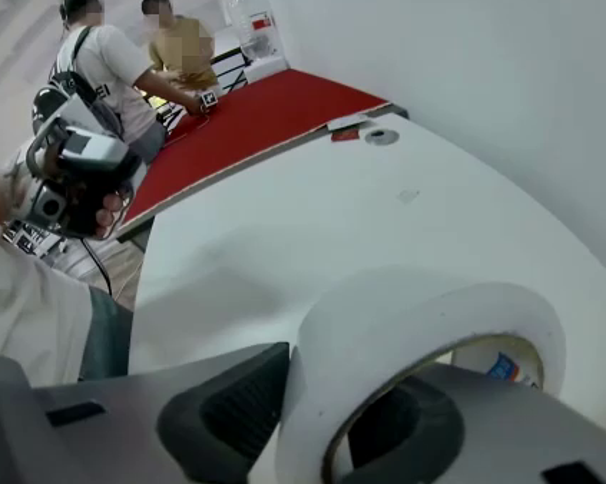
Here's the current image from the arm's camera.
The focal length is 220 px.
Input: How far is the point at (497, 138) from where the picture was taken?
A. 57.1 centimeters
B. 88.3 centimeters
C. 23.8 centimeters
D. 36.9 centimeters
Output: C
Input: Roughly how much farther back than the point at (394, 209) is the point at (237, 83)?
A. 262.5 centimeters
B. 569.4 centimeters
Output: A
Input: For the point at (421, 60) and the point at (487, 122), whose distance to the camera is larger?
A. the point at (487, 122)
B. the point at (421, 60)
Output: B
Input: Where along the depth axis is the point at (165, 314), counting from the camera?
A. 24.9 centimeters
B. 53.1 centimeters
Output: A
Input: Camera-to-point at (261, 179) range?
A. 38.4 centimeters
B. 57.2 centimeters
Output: A
